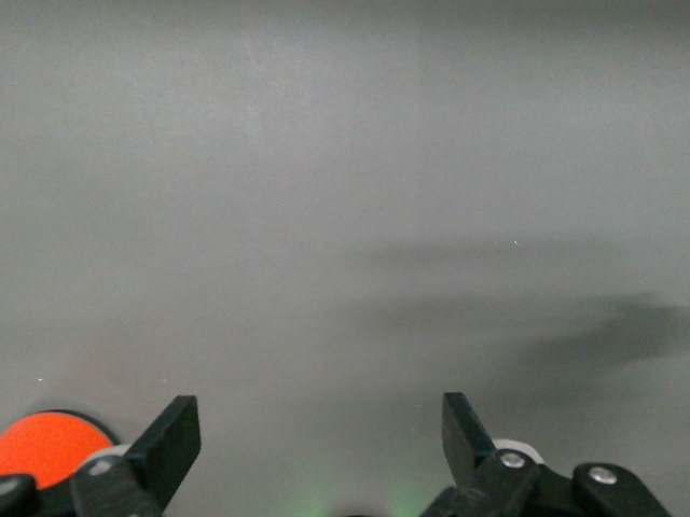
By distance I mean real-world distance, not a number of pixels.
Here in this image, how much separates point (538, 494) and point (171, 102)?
0.565 metres

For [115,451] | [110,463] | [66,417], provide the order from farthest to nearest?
[66,417] > [115,451] > [110,463]

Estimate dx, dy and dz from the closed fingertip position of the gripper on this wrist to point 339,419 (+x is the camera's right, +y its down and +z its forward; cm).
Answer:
(-0.4, 17.9, 47.8)

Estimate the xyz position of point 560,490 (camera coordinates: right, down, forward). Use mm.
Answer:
(51, 55, 100)

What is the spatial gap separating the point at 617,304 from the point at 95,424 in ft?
2.635

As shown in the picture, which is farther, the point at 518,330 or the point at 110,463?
the point at 518,330

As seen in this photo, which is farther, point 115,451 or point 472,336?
point 472,336

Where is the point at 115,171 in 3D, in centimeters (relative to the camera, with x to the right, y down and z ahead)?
(-30.5, -12.0, 54.5)

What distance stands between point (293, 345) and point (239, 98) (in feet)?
1.125

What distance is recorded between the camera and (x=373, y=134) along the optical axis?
535 millimetres

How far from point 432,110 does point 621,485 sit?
1.646ft

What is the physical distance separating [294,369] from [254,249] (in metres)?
0.190

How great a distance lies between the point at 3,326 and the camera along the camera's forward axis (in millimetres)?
600

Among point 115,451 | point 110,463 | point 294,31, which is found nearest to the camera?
point 110,463

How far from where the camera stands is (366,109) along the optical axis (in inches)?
20.76

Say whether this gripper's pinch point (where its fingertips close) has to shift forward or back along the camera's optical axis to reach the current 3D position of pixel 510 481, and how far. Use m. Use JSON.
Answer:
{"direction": "back", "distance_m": 0.068}

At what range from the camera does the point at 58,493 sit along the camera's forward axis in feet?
0.345

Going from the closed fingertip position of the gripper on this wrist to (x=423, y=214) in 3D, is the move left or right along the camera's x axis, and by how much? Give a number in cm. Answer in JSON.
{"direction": "right", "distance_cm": 11.1}

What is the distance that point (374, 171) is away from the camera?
0.547 metres

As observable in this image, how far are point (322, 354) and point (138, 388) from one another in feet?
0.935

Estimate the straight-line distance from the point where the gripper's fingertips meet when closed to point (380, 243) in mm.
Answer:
421

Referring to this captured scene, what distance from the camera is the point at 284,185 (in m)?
0.551

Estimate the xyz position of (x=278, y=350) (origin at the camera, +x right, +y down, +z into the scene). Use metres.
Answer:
(-0.102, 0.128, 0.612)

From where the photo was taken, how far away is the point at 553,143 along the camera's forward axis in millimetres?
540

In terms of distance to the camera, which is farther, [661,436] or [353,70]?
[661,436]

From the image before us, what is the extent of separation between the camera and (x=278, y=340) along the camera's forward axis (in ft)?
1.995

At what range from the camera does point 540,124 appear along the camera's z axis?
1.752 feet
